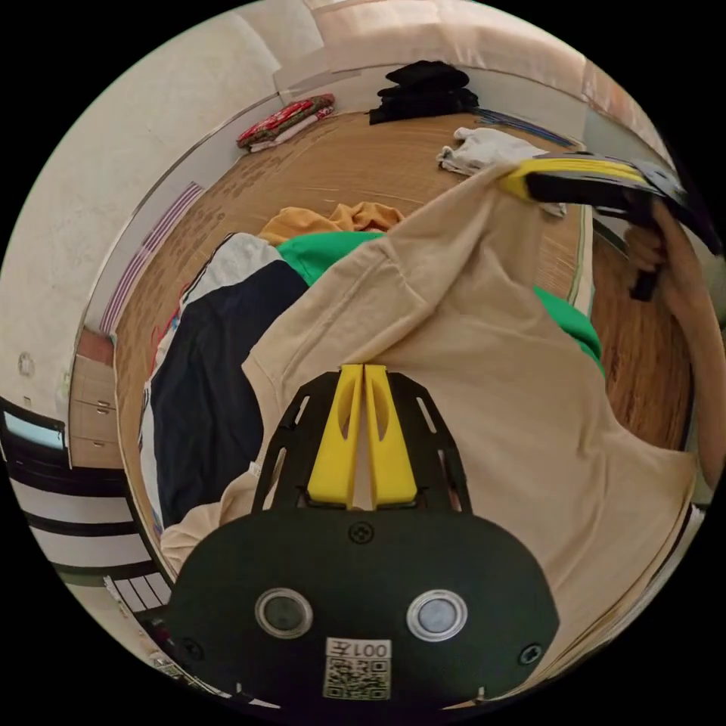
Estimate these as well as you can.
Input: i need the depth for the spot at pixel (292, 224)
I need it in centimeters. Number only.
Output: 31.8
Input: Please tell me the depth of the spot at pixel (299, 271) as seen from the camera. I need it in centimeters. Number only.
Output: 26.4
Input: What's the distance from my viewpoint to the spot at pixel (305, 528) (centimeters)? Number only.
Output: 4.5
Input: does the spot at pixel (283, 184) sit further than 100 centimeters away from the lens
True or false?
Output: False.
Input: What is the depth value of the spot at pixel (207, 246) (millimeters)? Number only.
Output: 603
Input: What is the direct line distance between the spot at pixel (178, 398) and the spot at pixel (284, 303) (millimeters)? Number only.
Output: 288
